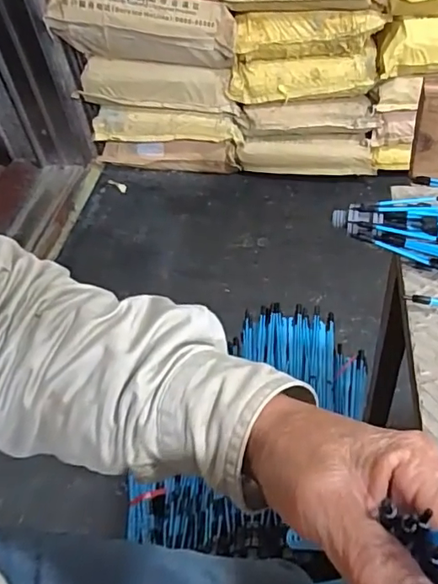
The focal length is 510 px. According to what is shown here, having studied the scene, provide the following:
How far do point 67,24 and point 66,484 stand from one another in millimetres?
1014

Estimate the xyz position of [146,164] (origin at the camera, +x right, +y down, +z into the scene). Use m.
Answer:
(-0.210, -0.398, 1.560)

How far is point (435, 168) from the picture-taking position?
0.394 meters

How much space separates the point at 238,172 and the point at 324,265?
42.0cm

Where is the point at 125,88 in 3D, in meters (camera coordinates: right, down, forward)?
(-0.250, -0.557, 1.363)

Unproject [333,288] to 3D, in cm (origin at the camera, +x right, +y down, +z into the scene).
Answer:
(30.0, -1.6, 130.6)

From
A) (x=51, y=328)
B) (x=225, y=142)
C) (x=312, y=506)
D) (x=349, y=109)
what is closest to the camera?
(x=312, y=506)

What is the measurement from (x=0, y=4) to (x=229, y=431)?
4.460 feet

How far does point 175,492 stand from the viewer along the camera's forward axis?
882 millimetres

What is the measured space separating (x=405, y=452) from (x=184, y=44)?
1266 mm

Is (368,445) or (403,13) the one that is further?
(403,13)

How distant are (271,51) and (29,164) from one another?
0.833 meters

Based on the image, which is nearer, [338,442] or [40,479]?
[338,442]

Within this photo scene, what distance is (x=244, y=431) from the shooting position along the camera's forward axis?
0.246 meters

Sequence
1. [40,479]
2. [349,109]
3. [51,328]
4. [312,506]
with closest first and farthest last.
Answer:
[312,506], [51,328], [40,479], [349,109]

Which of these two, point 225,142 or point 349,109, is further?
point 225,142

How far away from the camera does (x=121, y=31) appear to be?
4.073 ft

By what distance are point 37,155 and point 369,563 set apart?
1618 millimetres

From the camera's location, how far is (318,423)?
226 millimetres

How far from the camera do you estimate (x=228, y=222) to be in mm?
1446

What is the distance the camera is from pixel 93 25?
123.9cm

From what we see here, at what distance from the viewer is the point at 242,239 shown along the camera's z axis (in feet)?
4.556

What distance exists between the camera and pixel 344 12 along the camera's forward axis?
1.127 m
